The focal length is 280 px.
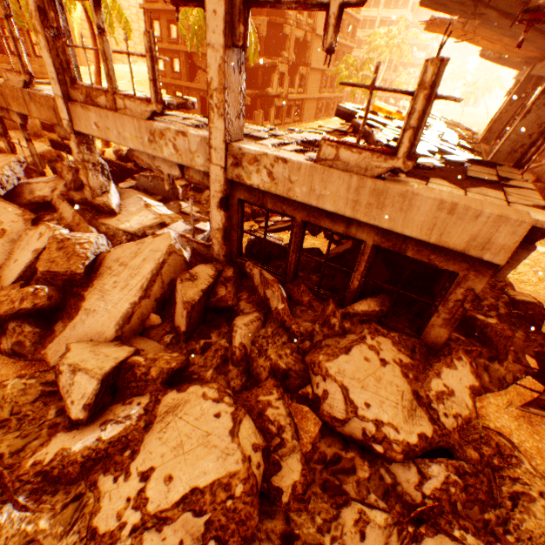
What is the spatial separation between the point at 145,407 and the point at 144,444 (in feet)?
1.85

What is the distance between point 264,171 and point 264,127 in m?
2.98

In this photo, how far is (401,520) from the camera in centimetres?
332

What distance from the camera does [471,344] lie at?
5426 millimetres

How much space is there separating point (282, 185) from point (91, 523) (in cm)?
509

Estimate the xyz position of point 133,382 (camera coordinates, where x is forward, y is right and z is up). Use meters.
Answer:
(4.40, -2.18, -1.73)

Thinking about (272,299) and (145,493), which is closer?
(145,493)

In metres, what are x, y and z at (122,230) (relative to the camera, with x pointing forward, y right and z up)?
(8.12, -4.37, 1.23)

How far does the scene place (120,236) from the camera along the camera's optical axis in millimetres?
8118

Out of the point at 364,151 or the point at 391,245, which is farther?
the point at 391,245

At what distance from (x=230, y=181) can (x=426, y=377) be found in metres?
5.07

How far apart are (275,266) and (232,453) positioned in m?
4.36

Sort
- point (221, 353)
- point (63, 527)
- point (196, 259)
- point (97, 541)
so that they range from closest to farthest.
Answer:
point (97, 541), point (63, 527), point (221, 353), point (196, 259)

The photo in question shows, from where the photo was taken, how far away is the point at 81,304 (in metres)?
6.01

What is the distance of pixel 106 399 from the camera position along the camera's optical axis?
4.23 meters

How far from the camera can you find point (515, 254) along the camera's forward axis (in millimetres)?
4130

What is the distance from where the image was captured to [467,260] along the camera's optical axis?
420 centimetres

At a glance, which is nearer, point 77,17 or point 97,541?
point 97,541

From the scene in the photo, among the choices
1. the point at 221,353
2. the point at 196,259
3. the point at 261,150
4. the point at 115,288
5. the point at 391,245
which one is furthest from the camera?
the point at 196,259

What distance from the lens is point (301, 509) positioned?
10.7 ft

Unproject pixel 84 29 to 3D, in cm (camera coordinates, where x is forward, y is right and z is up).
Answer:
(5623, -3799, 4933)

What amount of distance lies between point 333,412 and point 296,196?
11.6ft

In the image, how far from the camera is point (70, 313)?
19.6 feet
